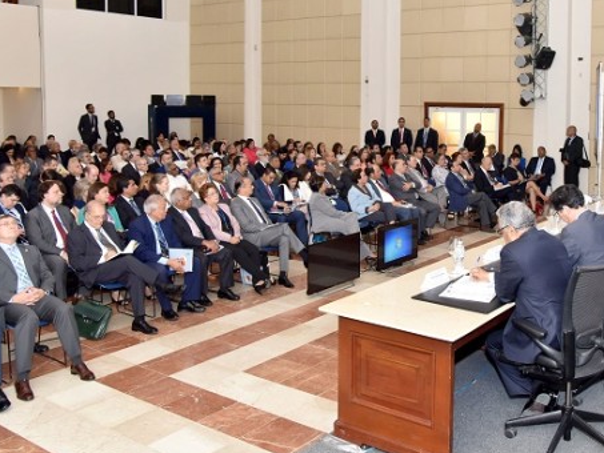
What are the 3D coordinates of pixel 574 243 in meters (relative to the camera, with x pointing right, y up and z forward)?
(1.80, -0.11, 5.08)

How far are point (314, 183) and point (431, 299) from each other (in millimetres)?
5742

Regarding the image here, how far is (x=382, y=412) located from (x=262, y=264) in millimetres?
4329

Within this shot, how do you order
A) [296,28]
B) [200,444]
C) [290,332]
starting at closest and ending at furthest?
[200,444] < [290,332] < [296,28]

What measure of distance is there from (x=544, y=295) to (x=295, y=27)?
15.5 meters

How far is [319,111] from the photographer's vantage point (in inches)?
738

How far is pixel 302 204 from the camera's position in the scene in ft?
32.6

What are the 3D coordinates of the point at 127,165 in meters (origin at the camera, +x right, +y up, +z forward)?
(-2.64, 0.92, 11.88)

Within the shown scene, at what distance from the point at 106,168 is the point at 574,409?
9.00 m

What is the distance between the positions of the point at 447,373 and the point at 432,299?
0.62m

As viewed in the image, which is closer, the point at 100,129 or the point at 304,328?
the point at 304,328

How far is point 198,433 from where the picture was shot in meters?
4.98

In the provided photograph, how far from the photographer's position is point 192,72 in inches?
829

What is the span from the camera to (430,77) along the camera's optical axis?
55.9ft

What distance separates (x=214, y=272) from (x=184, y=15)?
13121 mm

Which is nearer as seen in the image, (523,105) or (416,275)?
(416,275)

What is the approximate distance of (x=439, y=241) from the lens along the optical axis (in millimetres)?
11381

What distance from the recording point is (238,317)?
7.53m

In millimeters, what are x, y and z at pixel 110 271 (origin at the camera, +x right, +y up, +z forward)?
(-1697, -395, 6946)

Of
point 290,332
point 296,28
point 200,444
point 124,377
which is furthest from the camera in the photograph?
point 296,28

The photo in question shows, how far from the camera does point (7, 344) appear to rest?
6110 mm

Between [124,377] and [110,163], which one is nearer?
[124,377]

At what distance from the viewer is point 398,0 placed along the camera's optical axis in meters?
17.3
